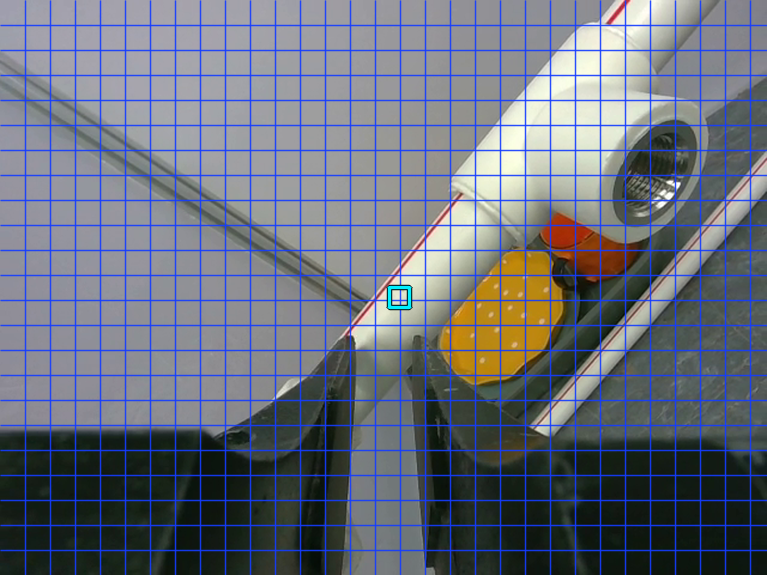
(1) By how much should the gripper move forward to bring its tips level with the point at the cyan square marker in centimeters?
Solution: 1.1 cm ahead.
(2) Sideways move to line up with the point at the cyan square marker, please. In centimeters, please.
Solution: My estimate is 0.5 cm to the right.
